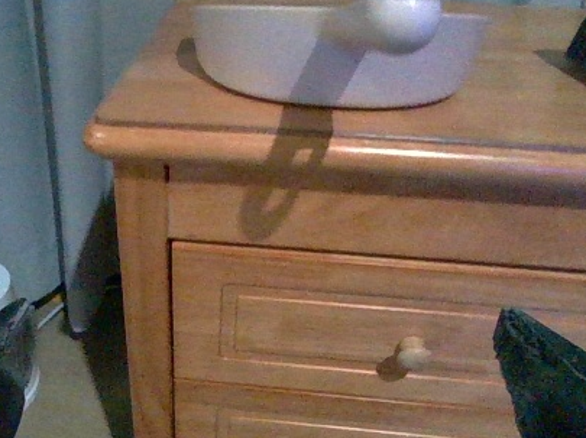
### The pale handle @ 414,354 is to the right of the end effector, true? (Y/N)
Y

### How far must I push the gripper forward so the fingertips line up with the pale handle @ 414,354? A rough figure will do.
Roughly 24 centimeters

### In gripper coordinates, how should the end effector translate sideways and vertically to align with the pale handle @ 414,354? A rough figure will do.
14 centimeters right, 24 centimeters down

